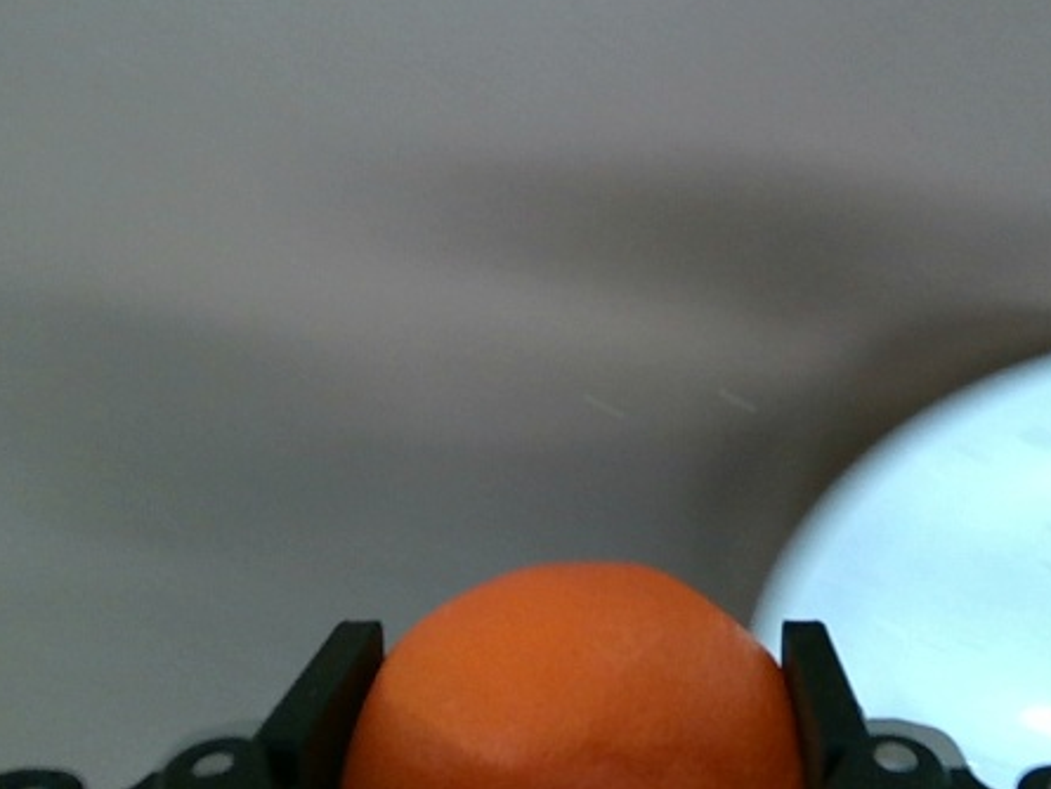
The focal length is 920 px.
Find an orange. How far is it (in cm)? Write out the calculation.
Position in the image: (579, 716)
Endpoints: (362, 715), (792, 715)
Size in pixels = 792 - 362 = 430 px
True size ≈ 6.2 cm
Depth = focal length · true size / size in pixels = 920 · 6.2 / 430 = 13.3 cm
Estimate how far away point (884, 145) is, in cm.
25.6
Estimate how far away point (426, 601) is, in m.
0.312
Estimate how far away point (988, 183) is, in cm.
26.0
